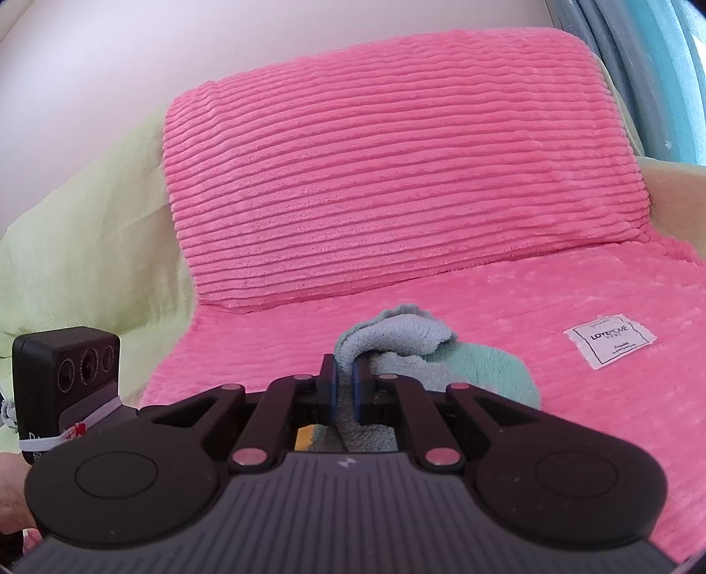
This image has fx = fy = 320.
How far does the surface at column 264, row 507 lie from the point of view of this shot (millimetres)? A rough figure will do.
About 50 mm
Need the farther of the surface at column 453, row 454 and the surface at column 392, row 380 from the camera.
The surface at column 392, row 380
Can you see whether the surface at column 441, row 431 or the surface at column 326, row 524 is farther from the camera?
The surface at column 441, row 431
Looking at this photo, what's the depth of the surface at column 207, row 479 (millimetres)? A rough figure will do.
About 54 mm
